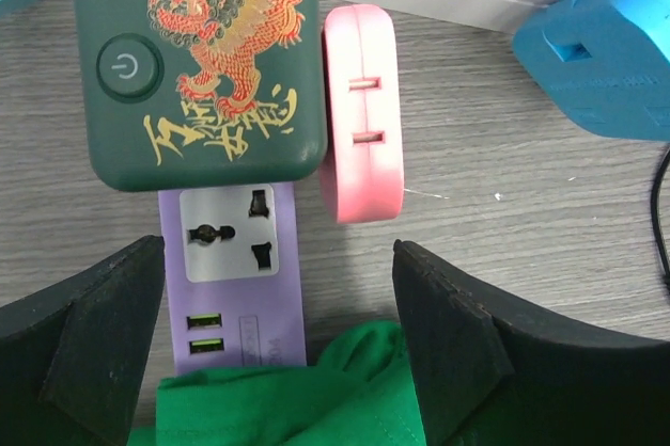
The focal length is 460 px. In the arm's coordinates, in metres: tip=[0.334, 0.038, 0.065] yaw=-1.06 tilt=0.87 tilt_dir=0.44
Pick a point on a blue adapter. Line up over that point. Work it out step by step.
Blue adapter: at (628, 57)
Where the gripper would land: (273, 241)
Error right in the picture: about 0.104 m
Error up in the picture: about 0.059 m
Picture right, in the arm's axes = (cos(yaw), sin(yaw)) = (cos(-1.06), sin(-1.06)) = (0.489, -0.872)
Picture up, in the arm's axes = (-sin(yaw), cos(yaw)) = (0.872, 0.489)
Move = error right * picture right + error up * picture up = 0.104 * (0.489, -0.872) + 0.059 * (0.872, 0.489) = (0.102, -0.062) m
Target = tip + move = (0.334, 0.038) + (0.102, -0.062) = (0.436, -0.024) m
Distance to move = sqrt(0.102^2 + (-0.062)^2) = 0.119 m
Lined up already (within 0.02 m)? 0.119 >= 0.02, so no
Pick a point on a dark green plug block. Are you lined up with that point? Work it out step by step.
Dark green plug block: at (201, 62)
Where the gripper would land: (273, 241)
Error right in the picture: about -0.020 m
Error up in the picture: about 0.048 m
Picture right, in the arm's axes = (cos(yaw), sin(yaw)) = (cos(-1.06), sin(-1.06)) = (0.489, -0.872)
Picture up, in the arm's axes = (-sin(yaw), cos(yaw)) = (0.872, 0.489)
Move = error right * picture right + error up * picture up = -0.020 * (0.489, -0.872) + 0.048 * (0.872, 0.489) = (0.032, 0.041) m
Target = tip + move = (0.334, 0.038) + (0.032, 0.041) = (0.366, 0.079) m
Distance to move = sqrt(0.032^2 + 0.041^2) = 0.052 m
Lined up (within 0.02 m)? 0.052 >= 0.02, so no
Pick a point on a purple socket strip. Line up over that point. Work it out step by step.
Purple socket strip: at (233, 286)
Where the gripper would land: (273, 241)
Error right in the picture: about -0.015 m
Error up in the picture: about -0.016 m
Picture right, in the arm's axes = (cos(yaw), sin(yaw)) = (cos(-1.06), sin(-1.06)) = (0.489, -0.872)
Picture up, in the arm's axes = (-sin(yaw), cos(yaw)) = (0.872, 0.489)
Move = error right * picture right + error up * picture up = -0.015 * (0.489, -0.872) + (-0.016) * (0.872, 0.489) = (-0.021, 0.005) m
Target = tip + move = (0.334, 0.038) + (-0.021, 0.005) = (0.313, 0.043) m
Distance to move = sqrt((-0.021)^2 + 0.005^2) = 0.022 m
Lined up already (within 0.02 m)? 0.022 >= 0.02, so no
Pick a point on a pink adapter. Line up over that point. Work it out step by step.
Pink adapter: at (360, 126)
Where the gripper would land: (273, 241)
Error right in the picture: about 0.017 m
Error up in the picture: about 0.034 m
Picture right, in the arm's axes = (cos(yaw), sin(yaw)) = (cos(-1.06), sin(-1.06)) = (0.489, -0.872)
Picture up, in the arm's axes = (-sin(yaw), cos(yaw)) = (0.872, 0.489)
Move = error right * picture right + error up * picture up = 0.017 * (0.489, -0.872) + 0.034 * (0.872, 0.489) = (0.038, 0.002) m
Target = tip + move = (0.334, 0.038) + (0.038, 0.002) = (0.372, 0.040) m
Distance to move = sqrt(0.038^2 + 0.002^2) = 0.038 m
Lined up already (within 0.02 m)? 0.038 >= 0.02, so no
